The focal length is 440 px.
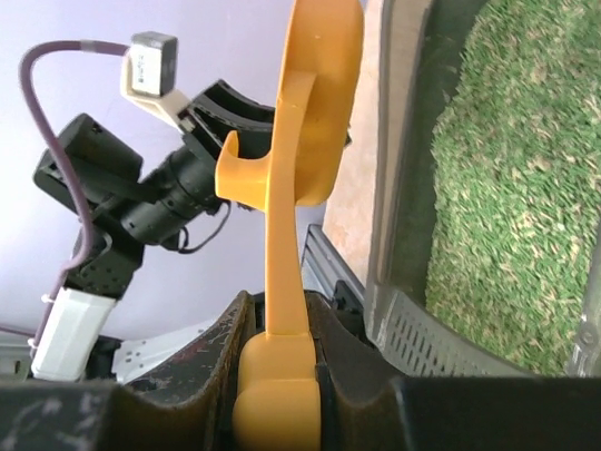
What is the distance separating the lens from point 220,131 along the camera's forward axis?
328 mm

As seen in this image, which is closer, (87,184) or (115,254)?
(87,184)

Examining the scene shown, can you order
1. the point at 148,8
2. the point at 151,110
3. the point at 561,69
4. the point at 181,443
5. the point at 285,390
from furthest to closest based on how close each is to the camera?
the point at 148,8
the point at 151,110
the point at 561,69
the point at 285,390
the point at 181,443

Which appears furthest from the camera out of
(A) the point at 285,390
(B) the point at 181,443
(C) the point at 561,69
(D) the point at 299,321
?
(C) the point at 561,69

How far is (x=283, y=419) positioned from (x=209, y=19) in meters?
0.740

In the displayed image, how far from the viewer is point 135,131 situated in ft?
2.401

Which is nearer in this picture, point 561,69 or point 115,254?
point 561,69

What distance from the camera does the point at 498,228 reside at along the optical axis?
0.303 meters

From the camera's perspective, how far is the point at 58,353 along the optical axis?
0.474 m

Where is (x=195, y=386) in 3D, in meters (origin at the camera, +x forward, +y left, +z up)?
(0.071, 0.017, -0.027)

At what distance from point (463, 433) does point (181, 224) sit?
1.234 feet

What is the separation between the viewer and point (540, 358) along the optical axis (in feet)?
0.920

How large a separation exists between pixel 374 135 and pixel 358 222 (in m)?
0.125

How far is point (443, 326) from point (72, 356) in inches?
15.93

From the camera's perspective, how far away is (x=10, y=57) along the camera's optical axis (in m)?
0.660

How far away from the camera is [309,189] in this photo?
0.178 meters

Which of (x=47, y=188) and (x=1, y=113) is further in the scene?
(x=1, y=113)

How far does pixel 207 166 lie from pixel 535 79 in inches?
9.70

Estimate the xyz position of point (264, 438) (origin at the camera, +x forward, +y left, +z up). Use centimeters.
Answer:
(7.5, 0.6, -3.7)

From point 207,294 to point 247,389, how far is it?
822mm

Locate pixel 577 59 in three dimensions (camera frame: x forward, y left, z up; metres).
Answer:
(0.274, -0.172, 0.103)

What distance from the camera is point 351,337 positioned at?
100mm

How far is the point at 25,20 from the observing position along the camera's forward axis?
2.124ft
